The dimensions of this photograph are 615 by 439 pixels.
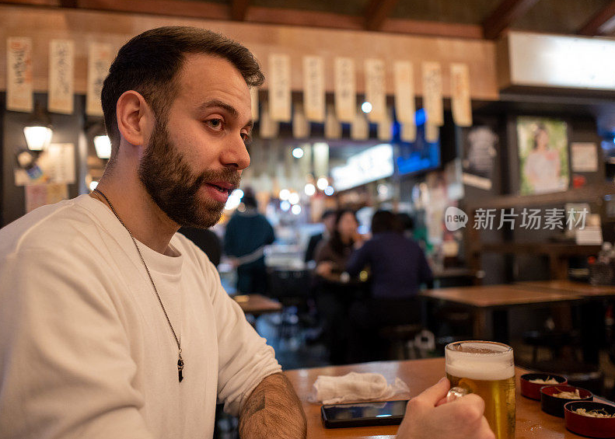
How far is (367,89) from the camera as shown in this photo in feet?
13.5

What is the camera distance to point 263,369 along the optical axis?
1.29 m

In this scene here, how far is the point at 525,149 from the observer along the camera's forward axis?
551 cm

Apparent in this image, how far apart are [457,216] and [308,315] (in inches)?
198

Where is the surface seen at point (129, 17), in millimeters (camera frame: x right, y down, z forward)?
(-1527, -1733, 3878)

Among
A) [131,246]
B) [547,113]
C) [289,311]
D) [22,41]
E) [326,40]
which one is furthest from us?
[289,311]

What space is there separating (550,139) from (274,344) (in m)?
4.25

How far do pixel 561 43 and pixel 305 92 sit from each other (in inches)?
93.0

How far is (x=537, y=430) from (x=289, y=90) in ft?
11.6

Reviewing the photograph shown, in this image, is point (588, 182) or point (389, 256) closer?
point (389, 256)

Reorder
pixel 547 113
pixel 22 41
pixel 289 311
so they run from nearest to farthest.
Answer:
pixel 22 41 → pixel 547 113 → pixel 289 311

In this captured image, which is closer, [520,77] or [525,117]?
[520,77]

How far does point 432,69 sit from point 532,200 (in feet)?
5.83

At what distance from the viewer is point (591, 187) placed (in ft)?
7.00

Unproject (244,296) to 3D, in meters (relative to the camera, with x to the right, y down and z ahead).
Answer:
(-0.50, 0.61, 3.57)

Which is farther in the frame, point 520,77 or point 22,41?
point 520,77

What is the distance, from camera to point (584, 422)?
914 mm

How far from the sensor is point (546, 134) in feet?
18.0

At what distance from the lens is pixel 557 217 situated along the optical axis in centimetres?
112

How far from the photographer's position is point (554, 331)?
3240 mm

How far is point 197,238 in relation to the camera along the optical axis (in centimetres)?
293

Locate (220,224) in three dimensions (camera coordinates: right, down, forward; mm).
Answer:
(-2250, 141, 11697)

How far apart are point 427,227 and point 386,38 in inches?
120
